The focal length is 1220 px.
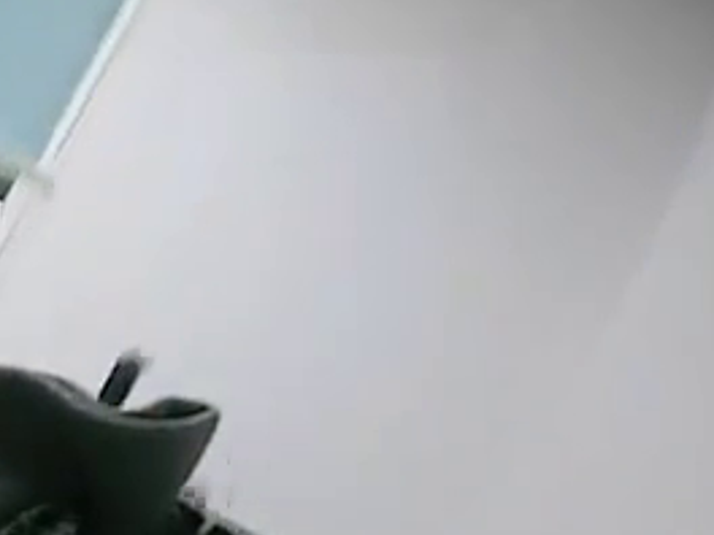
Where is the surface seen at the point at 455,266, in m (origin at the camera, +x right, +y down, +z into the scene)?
(0.128, -0.001, 1.641)

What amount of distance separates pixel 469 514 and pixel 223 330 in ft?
1.291

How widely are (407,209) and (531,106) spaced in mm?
218

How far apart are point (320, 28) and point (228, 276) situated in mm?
359

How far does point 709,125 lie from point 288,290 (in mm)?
600

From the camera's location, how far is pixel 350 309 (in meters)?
1.617

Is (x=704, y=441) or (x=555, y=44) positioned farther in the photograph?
(x=555, y=44)

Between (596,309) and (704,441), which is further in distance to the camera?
(596,309)

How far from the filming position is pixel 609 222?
65.73 inches

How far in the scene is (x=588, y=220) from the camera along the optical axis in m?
1.668

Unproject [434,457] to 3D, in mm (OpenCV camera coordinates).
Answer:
(98, 246, 1600)

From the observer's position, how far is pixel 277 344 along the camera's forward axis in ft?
5.251

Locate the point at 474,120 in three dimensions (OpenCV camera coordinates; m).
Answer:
(0.155, -0.196, 1.673)

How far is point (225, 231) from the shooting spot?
161.3 cm

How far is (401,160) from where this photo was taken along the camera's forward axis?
1654 millimetres

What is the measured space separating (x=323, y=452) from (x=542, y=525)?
0.931 feet

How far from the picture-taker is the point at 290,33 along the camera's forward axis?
1660mm

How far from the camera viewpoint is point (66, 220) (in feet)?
5.218

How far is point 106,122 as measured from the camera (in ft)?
5.293

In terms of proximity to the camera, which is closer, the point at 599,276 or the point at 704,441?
the point at 704,441

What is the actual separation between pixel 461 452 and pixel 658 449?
247mm
